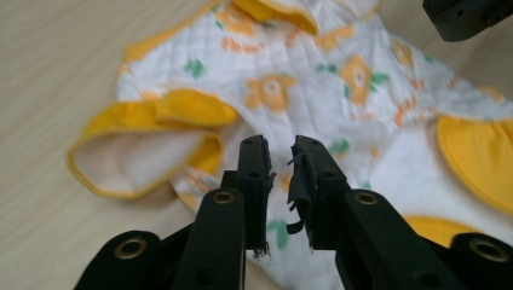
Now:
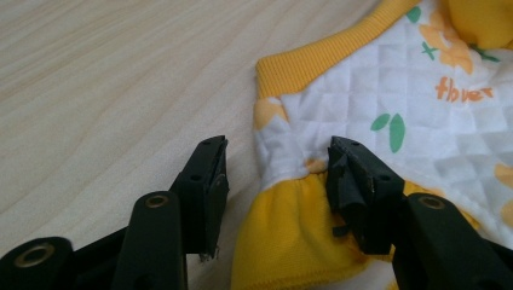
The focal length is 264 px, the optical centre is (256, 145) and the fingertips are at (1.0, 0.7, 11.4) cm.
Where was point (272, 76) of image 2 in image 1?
[126, 53]
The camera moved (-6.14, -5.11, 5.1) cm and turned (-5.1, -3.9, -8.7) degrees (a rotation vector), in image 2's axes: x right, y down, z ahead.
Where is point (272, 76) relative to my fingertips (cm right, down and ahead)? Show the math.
In image 1: (126, 53)
Lens distortion: small
Corrected for the turn = (126, 53) rotated by (5.1, 3.9, 8.7) degrees = (160, 11)
Disparity in x = 160 - 272 = -112 px
Pixels from centre = 160 - 256 = -96 px
Depth = (focal length · move right - pixels from centre · move ahead) / disparity = (264 · (-6.14) - (-96) · 5.1) / (-112) = (-1620.96 - (-489.6)) / (-112) = -1131.36 / (-112) = 10.1 cm
Right of the camera = (x - centre x) · depth / focal length = (272 - 256) · 10.1 / 264 = 0.6 cm
Down from the camera = (y - centre y) · depth / focal length = (76 - 145) · 10.1 / 264 = -2.6 cm
From the fingertips = (right, down, depth) - fingertips = (0.6, -2.6, 10.1) - (1.0, 0.7, 11.4) = (-0.4, -3.3, -1.3) cm
Between the fingers? no
